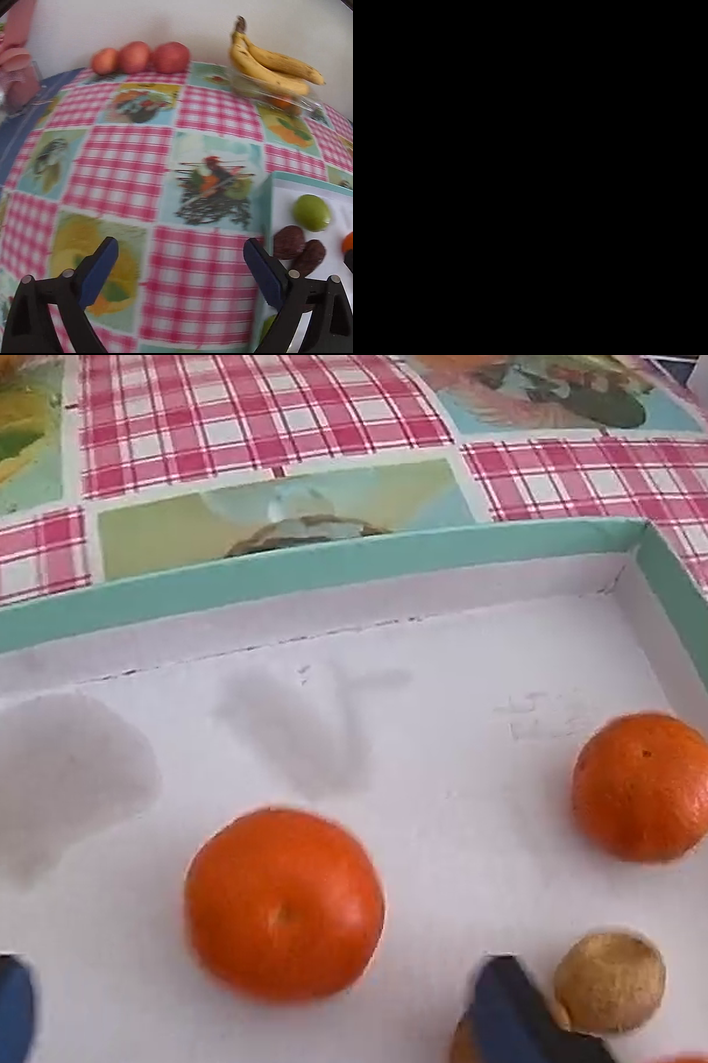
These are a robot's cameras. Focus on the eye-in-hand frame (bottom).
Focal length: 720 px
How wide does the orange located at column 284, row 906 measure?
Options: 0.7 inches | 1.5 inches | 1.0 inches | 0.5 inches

1.5 inches

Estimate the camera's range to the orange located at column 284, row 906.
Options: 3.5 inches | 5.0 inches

5.0 inches

